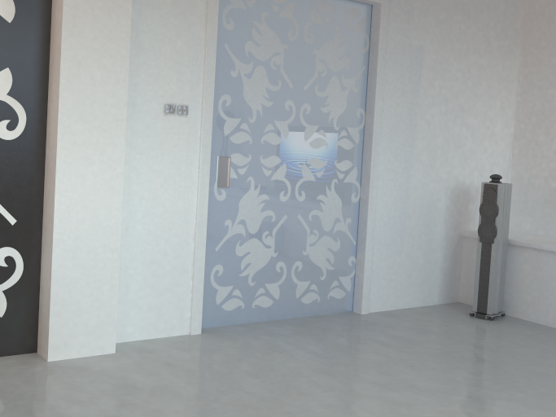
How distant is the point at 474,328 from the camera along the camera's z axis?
550 centimetres

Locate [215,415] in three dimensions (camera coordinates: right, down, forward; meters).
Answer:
(-0.30, 0.99, 3.51)

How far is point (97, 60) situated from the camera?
4.19m

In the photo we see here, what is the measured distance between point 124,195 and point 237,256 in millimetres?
1014

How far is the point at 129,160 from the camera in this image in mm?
4577

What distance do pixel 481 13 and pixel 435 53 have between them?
69 cm

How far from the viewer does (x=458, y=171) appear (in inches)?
248

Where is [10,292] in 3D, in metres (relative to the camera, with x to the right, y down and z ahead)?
(-1.54, 0.48, 4.26)

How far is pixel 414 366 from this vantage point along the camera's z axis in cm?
446

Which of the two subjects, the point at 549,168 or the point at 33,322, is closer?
the point at 33,322

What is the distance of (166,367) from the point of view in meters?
4.21

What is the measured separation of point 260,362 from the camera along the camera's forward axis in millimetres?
4386

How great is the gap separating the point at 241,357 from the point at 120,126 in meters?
1.57

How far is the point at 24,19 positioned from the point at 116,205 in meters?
1.17

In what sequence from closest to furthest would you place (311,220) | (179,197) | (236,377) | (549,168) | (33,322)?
(236,377) → (33,322) → (179,197) → (311,220) → (549,168)

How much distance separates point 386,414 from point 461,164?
324 centimetres

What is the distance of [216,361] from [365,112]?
2408 mm

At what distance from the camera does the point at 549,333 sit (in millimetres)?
5459

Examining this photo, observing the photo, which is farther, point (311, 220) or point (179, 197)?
point (311, 220)

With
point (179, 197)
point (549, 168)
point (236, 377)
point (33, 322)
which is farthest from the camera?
point (549, 168)

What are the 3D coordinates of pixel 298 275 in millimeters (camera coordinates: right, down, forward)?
(157, 512, 5533)

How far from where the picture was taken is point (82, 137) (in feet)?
13.7

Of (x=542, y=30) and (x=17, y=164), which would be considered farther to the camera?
(x=542, y=30)
